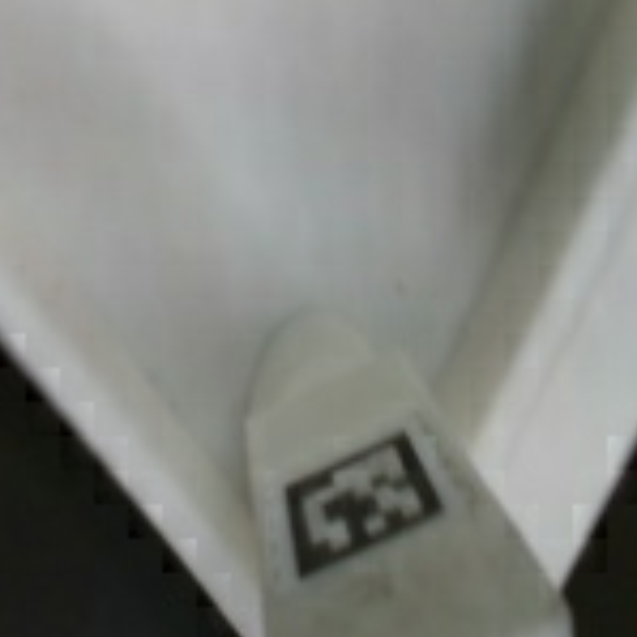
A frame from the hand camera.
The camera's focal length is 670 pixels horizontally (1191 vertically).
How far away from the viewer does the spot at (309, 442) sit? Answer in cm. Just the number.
11.4
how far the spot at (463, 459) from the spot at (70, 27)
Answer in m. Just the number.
0.098
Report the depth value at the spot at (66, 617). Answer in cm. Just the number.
15.9
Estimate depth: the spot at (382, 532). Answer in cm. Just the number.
8.8
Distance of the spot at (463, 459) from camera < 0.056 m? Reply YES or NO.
NO
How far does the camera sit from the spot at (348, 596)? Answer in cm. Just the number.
8.1
